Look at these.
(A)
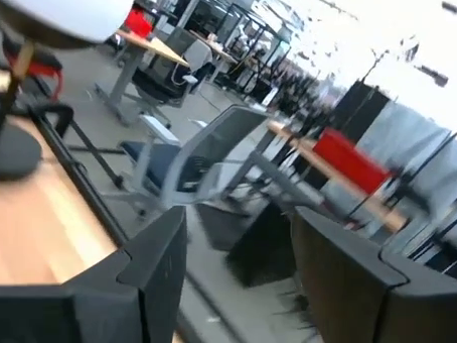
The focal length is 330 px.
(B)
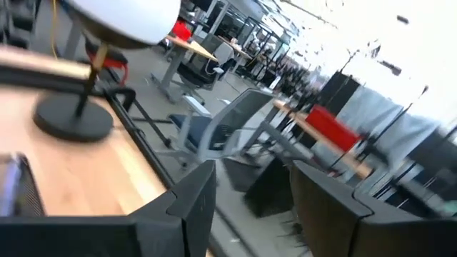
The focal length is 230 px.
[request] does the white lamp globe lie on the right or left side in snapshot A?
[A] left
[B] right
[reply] [A] left
